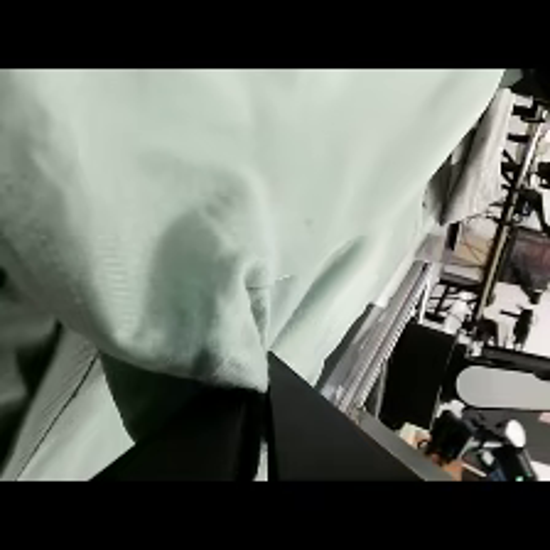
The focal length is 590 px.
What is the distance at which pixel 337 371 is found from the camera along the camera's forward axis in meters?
0.626

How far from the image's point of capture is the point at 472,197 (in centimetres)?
92.8

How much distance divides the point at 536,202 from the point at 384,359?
2328 millimetres

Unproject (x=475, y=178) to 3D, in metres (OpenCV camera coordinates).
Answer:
(0.330, -0.161, 0.890)

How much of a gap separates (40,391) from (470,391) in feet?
2.187

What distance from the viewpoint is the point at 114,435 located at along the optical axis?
25.5 cm

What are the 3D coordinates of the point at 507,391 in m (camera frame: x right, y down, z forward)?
(0.327, 0.140, 0.769)

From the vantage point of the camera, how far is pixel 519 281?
10.777ft

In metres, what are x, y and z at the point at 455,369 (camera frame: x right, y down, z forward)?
(0.260, 0.111, 0.769)

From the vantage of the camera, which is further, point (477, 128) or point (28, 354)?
point (477, 128)

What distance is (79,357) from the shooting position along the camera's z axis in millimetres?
211

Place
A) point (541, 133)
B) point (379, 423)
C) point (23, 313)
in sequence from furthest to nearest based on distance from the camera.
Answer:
point (541, 133), point (379, 423), point (23, 313)

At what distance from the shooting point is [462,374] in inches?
29.75

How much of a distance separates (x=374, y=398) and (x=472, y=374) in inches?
5.11

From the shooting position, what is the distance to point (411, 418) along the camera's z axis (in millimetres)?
813

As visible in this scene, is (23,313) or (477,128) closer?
(23,313)

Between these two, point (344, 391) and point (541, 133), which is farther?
point (541, 133)

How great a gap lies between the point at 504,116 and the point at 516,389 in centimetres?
39.0

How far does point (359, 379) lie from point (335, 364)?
0.121m

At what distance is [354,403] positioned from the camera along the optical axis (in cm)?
68.9

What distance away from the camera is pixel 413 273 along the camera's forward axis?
909mm

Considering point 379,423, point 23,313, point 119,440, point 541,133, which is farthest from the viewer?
point 541,133

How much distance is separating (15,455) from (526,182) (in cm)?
304.0
